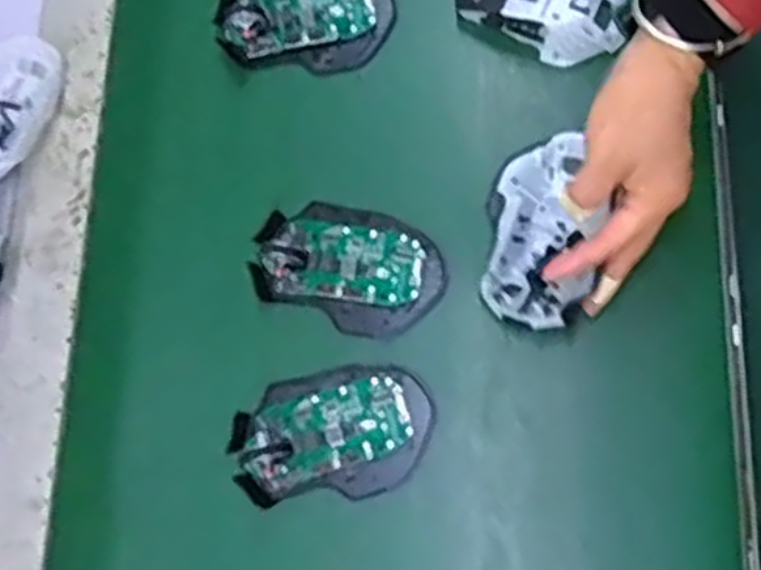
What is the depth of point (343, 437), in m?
0.531
